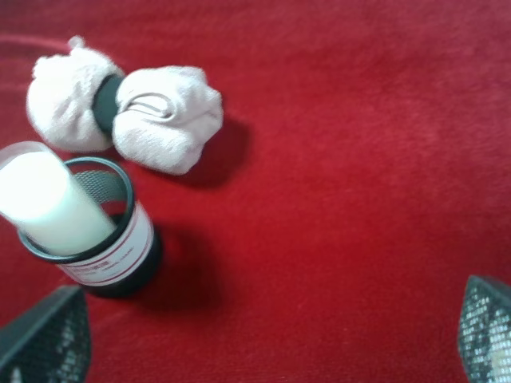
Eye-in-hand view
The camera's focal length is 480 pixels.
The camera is 39.8cm above the table.
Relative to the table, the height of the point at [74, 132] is 4.5cm.
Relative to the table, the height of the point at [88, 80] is 7.3cm.
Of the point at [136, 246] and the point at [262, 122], the point at [262, 122] is lower.
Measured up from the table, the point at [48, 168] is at 15.5cm.
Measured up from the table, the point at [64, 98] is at 6.8cm.
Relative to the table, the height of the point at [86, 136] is 3.8cm.
